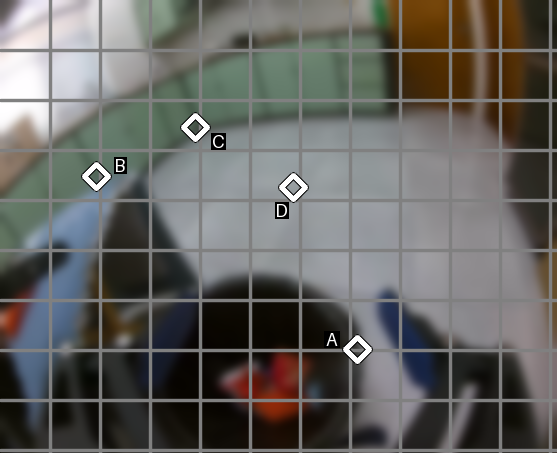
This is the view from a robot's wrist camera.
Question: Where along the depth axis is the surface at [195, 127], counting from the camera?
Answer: 2405 mm

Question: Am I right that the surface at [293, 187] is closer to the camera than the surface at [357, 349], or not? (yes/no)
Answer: No

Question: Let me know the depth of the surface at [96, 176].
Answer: 1453 mm

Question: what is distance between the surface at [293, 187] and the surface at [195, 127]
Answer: 1889 mm

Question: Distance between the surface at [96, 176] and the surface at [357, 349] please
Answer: 2071 mm

